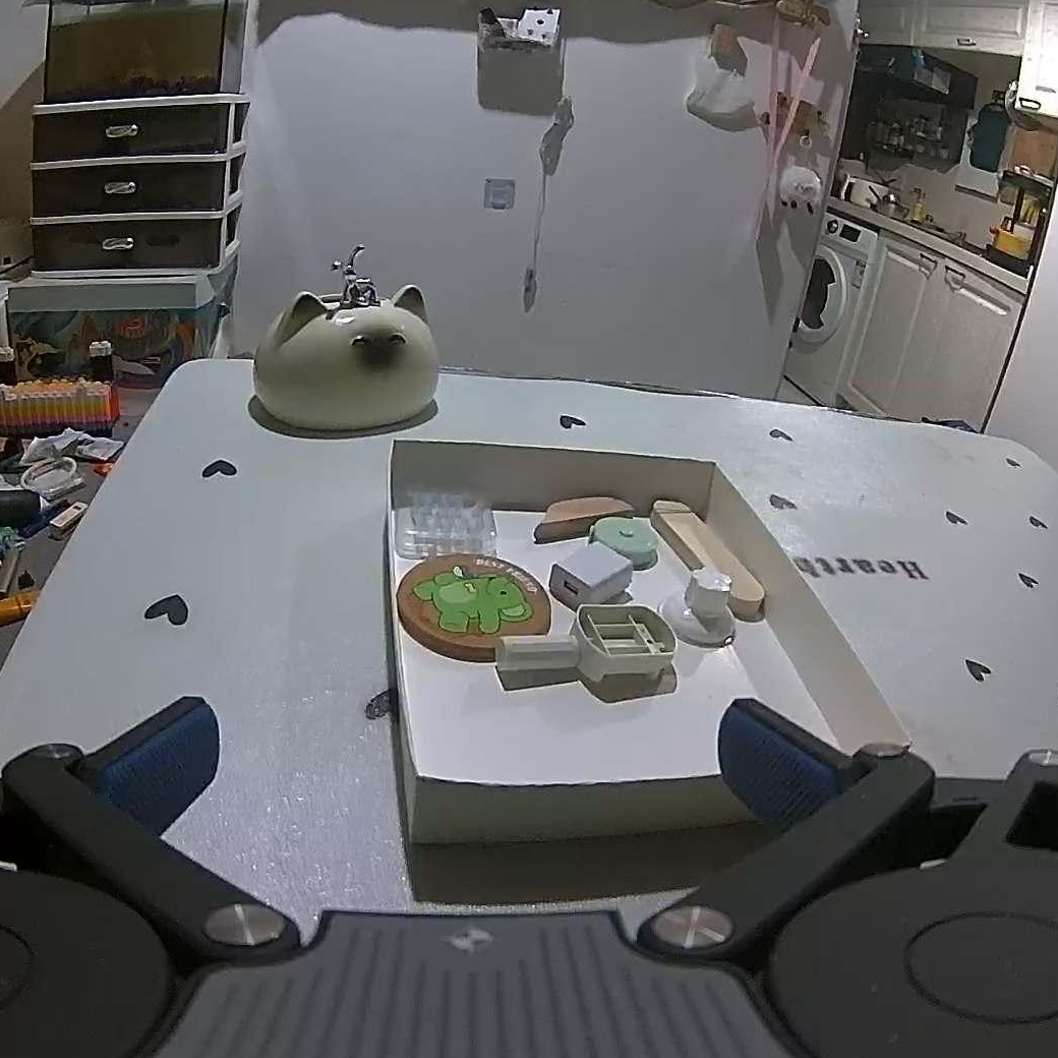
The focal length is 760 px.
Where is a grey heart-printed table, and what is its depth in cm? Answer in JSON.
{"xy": [268, 560], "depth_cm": 49.2}
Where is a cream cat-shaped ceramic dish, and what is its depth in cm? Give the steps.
Position in the image: (349, 381)
Edges: (266, 336), (437, 348)
Size in the image = √((437 − 266)² + (348 − 336)²) = 171 px
Real size ≈ 15.3 cm
Distance = focal length × real size / size in the image = 760 × 15.3 / 171 = 68.0 cm
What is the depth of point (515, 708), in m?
0.404
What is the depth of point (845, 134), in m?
2.965
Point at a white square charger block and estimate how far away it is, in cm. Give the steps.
Position in the image: (590, 577)
Edges: (555, 561), (621, 594)
Size in the image = √((621 − 555)² + (594 − 561)²) = 74 px
Real size ≈ 5.0 cm
Distance = focal length × real size / size in the image = 760 × 5.0 / 74 = 51.4 cm
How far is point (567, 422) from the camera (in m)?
0.737
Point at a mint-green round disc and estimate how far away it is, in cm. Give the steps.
Position in the image: (624, 539)
Edges: (600, 519), (658, 555)
Size in the image = √((658 − 600)² + (555 − 519)²) = 68 px
Real size ≈ 5.0 cm
Distance = focal length × real size / size in the image = 760 × 5.0 / 68 = 55.9 cm
